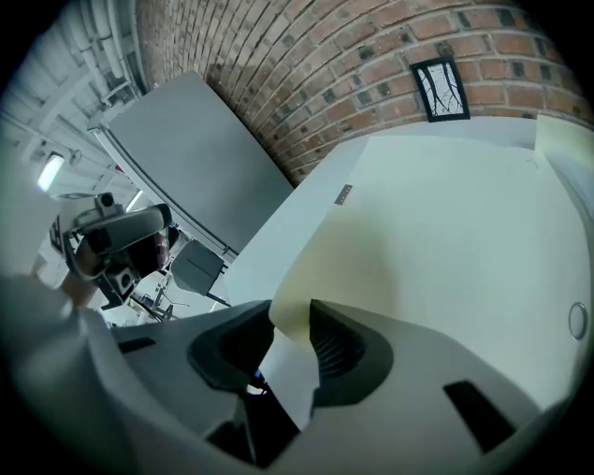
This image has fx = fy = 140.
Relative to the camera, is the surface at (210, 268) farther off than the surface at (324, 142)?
Yes
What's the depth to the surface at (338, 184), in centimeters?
29.1
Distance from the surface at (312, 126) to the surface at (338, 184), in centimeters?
38.5
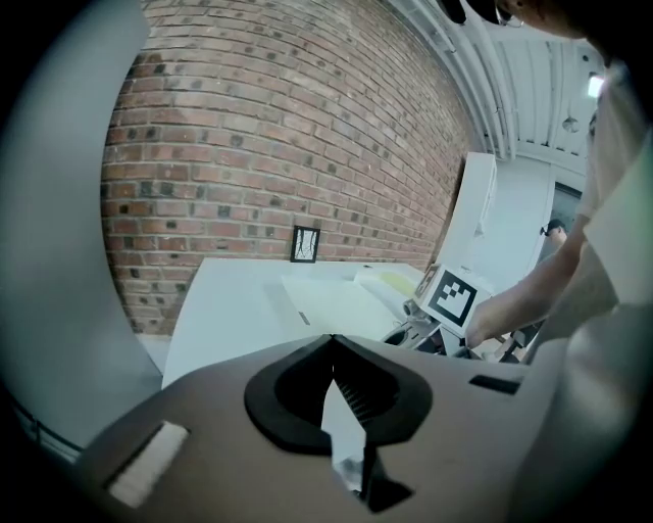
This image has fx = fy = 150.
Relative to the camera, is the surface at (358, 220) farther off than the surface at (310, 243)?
Yes
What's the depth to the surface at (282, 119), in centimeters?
41.2
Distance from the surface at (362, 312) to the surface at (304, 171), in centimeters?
53.8
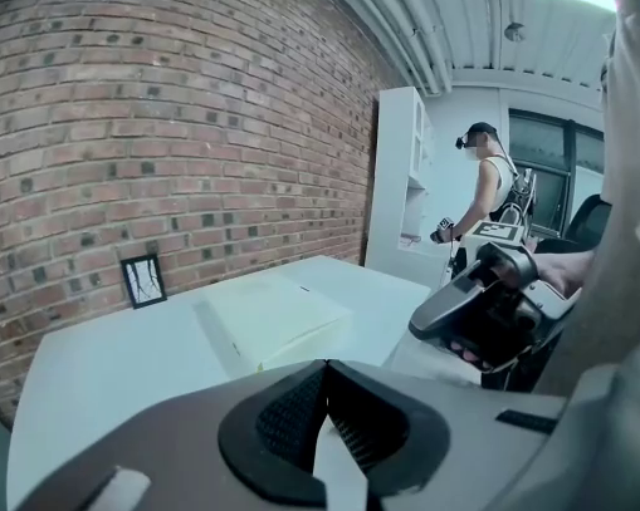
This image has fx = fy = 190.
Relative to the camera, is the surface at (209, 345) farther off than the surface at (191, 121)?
No
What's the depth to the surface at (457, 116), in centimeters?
177.4
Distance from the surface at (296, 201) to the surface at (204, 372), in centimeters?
80.0
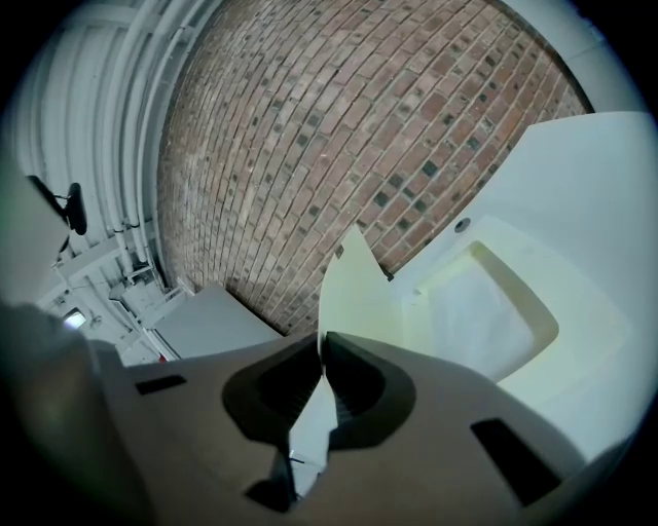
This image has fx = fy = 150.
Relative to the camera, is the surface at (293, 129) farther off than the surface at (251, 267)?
No
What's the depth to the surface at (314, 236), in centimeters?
65.0
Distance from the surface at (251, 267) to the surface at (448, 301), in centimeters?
91.7
